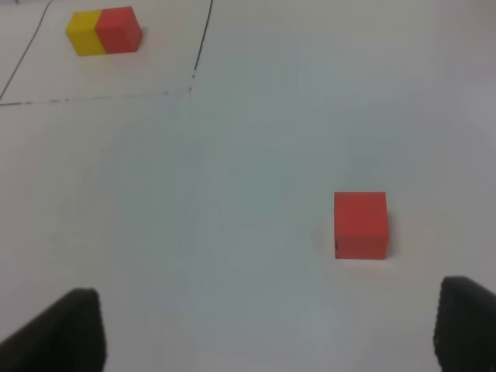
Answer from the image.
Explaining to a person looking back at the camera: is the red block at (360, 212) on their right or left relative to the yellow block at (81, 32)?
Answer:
left
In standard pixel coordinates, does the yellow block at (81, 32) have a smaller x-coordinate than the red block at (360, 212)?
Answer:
yes
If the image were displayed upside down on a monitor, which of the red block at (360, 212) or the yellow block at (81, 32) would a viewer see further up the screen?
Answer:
the red block
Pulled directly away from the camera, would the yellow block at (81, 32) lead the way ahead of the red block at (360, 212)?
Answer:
yes
